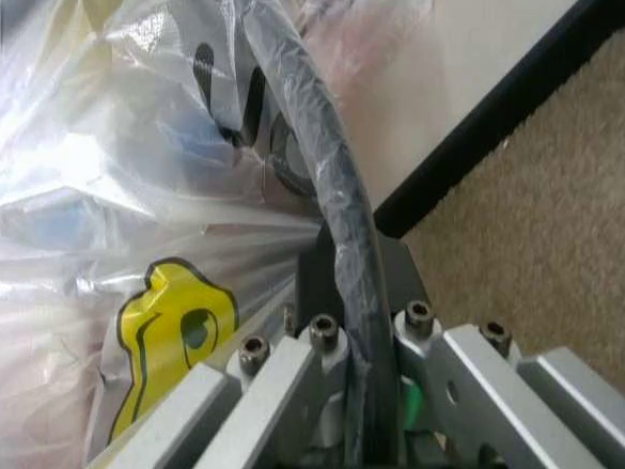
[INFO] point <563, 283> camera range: 311 mm
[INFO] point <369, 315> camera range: 91 mm
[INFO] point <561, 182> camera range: 330 mm
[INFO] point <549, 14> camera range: 306 mm
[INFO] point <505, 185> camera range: 367 mm
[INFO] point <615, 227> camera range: 293 mm
